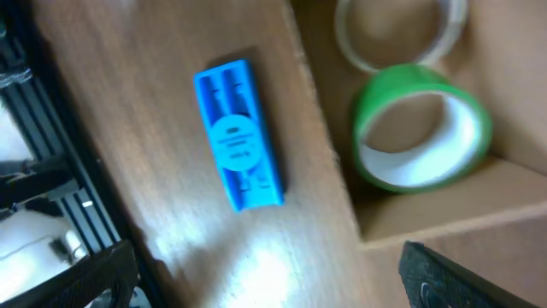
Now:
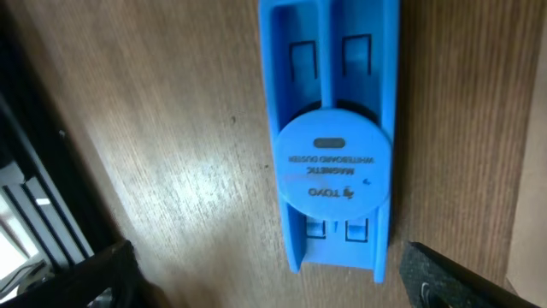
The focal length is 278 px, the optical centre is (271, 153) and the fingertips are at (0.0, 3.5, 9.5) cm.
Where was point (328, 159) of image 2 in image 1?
[234, 138]
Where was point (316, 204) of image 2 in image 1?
[234, 162]
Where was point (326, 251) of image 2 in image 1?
[253, 198]
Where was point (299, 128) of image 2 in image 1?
[219, 126]
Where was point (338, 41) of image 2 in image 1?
[229, 87]
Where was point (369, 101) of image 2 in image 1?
[246, 109]
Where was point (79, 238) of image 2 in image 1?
[110, 227]
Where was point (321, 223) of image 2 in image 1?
[246, 181]
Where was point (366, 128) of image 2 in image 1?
[245, 120]
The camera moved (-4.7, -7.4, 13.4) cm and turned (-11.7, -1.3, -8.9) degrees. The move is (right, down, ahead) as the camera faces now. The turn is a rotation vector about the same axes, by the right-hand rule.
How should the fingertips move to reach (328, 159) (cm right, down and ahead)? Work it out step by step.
In image 1: (234, 138)
Lens distortion: small
Corrected for the turn = (234, 138) rotated by (11.7, 1.3, 8.9) degrees = (247, 75)
Disparity in y = 75 - 159 = -84 px
Pixels from centre = 75 - 153 = -78 px
Depth = (focal length × move down - pixels from centre × move ahead) / disparity = (278 × (-7.4) - (-78) × 13.4) / (-84) = (-2057.2 - (-1045.2)) / (-84) = -1012 / (-84) = 12.0 cm
Right of the camera = (x - centre x) × depth / focal length = (328 - 271) × 12.0 / 278 = 2.5 cm
Down from the camera = (y - centre y) × depth / focal length = (159 - 153) × 12.0 / 278 = 0.3 cm
From the fingertips = (right, down, depth) - fingertips = (2.5, 0.3, 12.0) - (0.0, 3.5, 9.5) = (2.5, -3.2, 2.5) cm
If I closed now, would that point be between the fingertips? no
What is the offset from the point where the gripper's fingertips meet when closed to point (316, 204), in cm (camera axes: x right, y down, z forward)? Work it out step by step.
In image 1: (234, 162)
Lens distortion: small
Corrected for the turn = (234, 162) rotated by (11.7, 1.3, 8.9) degrees = (243, 100)
Disparity in y = 100 - 204 = -104 px
Pixels from centre = 100 - 153 = -53 px
Depth = (focal length × move down - pixels from centre × move ahead) / disparity = (278 × (-7.4) - (-53) × 13.4) / (-104) = (-2057.2 - (-710.2)) / (-104) = -1347 / (-104) = 13.0 cm
Right of the camera = (x - centre x) × depth / focal length = (316 - 271) × 13.0 / 278 = 2.1 cm
Down from the camera = (y - centre y) × depth / focal length = (204 - 153) × 13.0 / 278 = 2.4 cm
From the fingertips = (right, down, depth) - fingertips = (2.1, 2.4, 13.0) - (0.0, 3.5, 9.5) = (2.1, -1.1, 3.5) cm
If I closed now, would that point be between the fingertips? no
